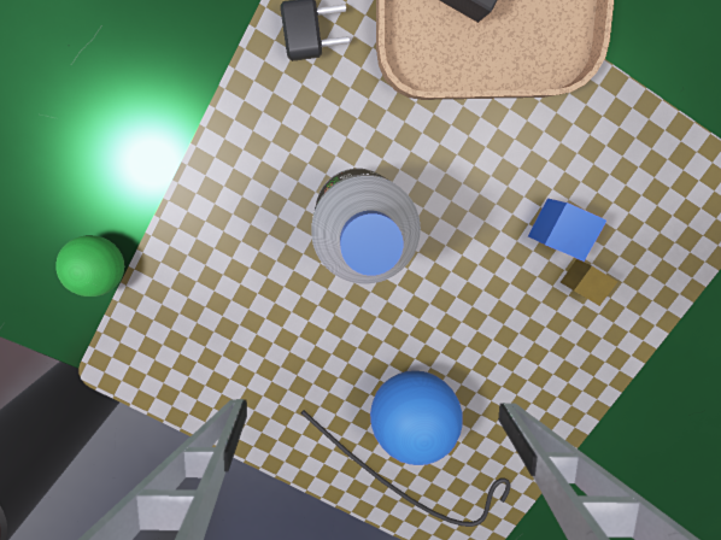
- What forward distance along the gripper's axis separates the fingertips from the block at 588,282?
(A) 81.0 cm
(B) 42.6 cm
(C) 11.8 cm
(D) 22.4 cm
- (D)
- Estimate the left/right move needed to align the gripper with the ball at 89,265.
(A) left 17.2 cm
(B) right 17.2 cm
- (A)
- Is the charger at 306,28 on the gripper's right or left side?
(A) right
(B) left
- (B)
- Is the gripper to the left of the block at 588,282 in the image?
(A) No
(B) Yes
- (B)
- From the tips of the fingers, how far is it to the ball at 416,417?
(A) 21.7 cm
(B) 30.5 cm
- (A)
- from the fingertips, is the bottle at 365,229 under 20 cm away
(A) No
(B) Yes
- (B)
